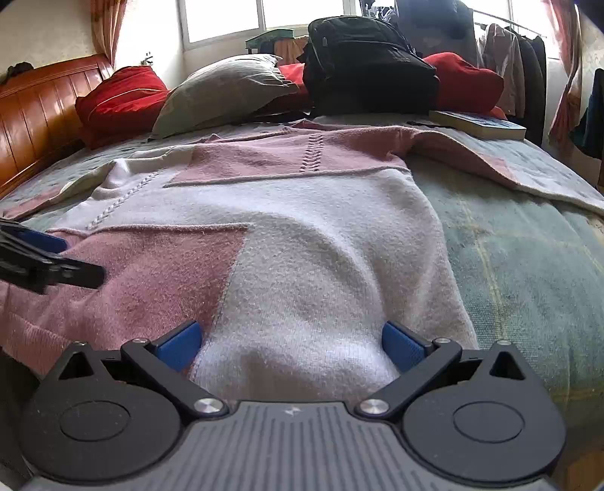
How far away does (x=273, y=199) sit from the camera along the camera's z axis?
0.24m

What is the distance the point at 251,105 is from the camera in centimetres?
67.8

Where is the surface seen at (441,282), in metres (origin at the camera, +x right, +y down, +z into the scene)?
(0.084, 0.013, 0.145)

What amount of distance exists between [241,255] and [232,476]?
15.2 cm

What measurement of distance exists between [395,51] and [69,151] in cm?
146.8

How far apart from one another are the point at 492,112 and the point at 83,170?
1.29m

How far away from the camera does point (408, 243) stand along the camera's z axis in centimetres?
17.4

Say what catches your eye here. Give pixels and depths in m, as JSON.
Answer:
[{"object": "black backpack", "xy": [366, 64], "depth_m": 0.510}, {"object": "book", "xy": [479, 125], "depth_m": 0.481}, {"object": "grey pillow", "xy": [223, 94], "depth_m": 0.666}]

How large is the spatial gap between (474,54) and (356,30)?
1.41m

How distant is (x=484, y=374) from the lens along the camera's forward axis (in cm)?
6.2

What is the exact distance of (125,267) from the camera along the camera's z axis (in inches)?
7.32

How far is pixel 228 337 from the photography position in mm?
137

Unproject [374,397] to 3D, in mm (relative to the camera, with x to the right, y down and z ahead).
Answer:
(20, 34, 61)

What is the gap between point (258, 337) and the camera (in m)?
0.14

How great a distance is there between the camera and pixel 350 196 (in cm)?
23.0

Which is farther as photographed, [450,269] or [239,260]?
[239,260]

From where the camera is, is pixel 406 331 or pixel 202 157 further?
pixel 202 157

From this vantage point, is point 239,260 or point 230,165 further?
point 230,165
